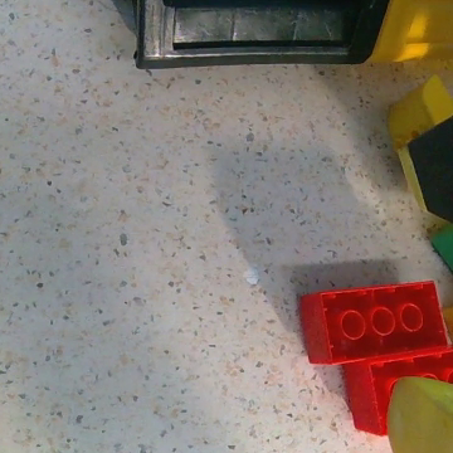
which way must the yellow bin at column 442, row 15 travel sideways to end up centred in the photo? Left.
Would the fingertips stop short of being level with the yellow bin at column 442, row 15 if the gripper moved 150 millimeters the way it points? Yes.
